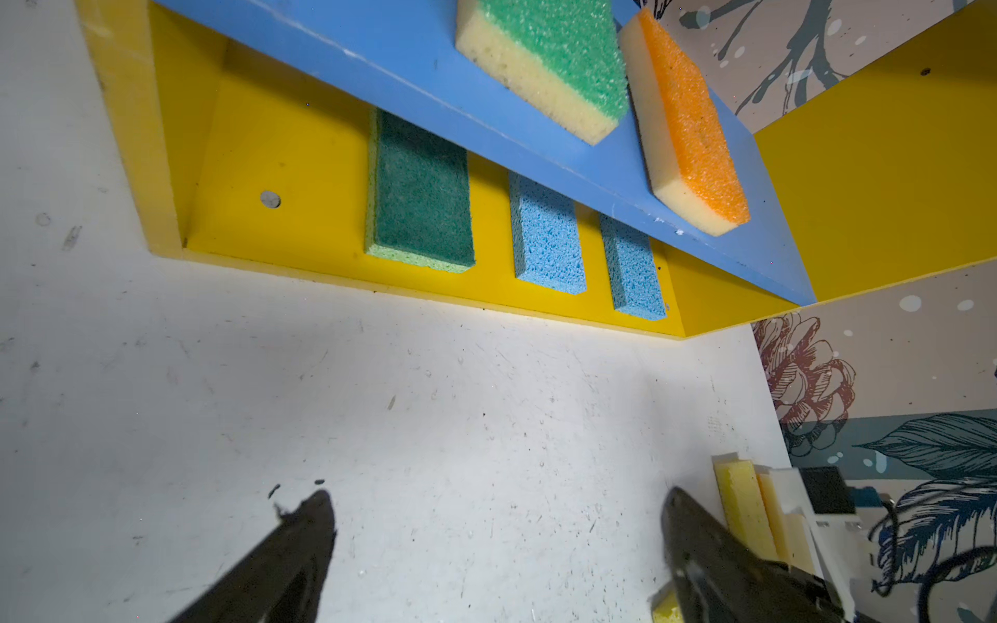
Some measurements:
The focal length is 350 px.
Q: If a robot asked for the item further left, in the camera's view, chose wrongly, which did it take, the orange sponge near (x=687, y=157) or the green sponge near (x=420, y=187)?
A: the orange sponge
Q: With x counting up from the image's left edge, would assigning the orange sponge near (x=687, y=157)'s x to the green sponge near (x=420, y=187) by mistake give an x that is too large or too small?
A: too large
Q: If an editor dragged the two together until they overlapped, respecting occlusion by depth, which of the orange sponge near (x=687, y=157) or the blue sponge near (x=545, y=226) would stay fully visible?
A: the orange sponge
